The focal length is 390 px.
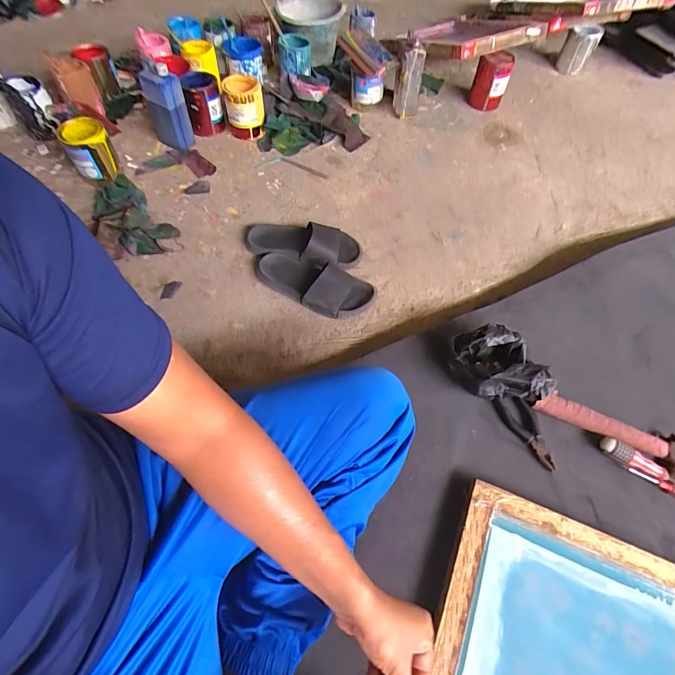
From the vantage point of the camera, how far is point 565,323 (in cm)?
81.1

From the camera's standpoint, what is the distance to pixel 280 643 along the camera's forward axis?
503mm

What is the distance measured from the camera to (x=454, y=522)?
636 millimetres

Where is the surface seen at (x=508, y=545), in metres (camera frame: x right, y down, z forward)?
(0.268, 0.326, 0.610)

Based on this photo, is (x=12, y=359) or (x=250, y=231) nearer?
(x=12, y=359)

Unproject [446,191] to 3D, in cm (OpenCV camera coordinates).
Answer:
(29.6, -39.8, 106.2)

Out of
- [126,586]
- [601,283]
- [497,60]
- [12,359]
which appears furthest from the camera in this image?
[497,60]

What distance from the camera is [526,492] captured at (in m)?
0.65

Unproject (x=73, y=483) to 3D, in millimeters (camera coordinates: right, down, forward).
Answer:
(-212, 117, 313)

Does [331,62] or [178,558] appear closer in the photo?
[178,558]

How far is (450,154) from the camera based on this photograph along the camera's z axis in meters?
1.13

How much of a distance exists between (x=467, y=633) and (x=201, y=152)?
1.17m

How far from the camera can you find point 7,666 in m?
0.28

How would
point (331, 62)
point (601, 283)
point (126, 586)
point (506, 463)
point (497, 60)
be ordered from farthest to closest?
point (331, 62) → point (497, 60) → point (601, 283) → point (506, 463) → point (126, 586)

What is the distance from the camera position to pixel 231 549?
0.48 metres

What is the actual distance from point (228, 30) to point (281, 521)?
127.3 cm

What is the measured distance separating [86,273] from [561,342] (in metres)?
0.83

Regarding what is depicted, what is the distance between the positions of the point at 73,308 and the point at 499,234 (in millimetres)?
966

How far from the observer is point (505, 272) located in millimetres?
937

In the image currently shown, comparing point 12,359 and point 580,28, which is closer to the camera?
point 12,359

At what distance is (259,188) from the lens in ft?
3.36

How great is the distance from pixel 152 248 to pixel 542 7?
131.8 centimetres

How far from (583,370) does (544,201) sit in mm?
514
